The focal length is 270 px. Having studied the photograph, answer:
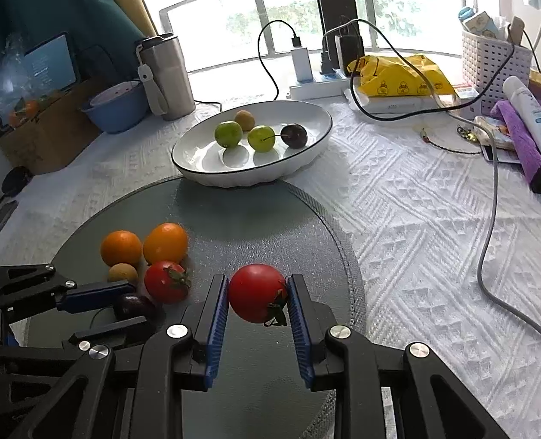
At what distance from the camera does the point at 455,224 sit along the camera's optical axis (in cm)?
16.9

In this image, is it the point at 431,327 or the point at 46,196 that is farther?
the point at 46,196

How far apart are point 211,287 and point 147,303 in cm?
8.1

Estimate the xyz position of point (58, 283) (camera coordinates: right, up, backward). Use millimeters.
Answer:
(-145, -46, -135)

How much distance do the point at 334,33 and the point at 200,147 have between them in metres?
0.301

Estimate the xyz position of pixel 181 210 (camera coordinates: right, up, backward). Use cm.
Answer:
(-8.6, 0.9, -24.6)

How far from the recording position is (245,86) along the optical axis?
0.530 meters

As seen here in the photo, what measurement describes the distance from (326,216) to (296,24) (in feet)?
6.330

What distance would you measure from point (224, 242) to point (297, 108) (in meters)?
0.205

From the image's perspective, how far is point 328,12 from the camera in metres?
0.371

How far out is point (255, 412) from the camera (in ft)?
0.372

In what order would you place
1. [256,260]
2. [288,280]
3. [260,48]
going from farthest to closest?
1. [260,48]
2. [256,260]
3. [288,280]

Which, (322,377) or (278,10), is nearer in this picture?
(322,377)

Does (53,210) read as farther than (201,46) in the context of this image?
No

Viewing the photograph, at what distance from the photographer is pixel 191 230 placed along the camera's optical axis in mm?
224

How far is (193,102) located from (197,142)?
0.675 ft

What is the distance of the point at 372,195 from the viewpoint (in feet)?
0.697

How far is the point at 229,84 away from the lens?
568 mm

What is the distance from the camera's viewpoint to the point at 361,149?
263 mm

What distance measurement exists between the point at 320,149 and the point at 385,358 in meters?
0.198

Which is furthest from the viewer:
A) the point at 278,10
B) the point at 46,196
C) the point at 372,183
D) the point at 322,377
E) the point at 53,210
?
the point at 278,10

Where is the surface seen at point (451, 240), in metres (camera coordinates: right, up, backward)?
(0.133, -0.016, -0.161)

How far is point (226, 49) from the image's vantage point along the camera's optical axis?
5.613ft
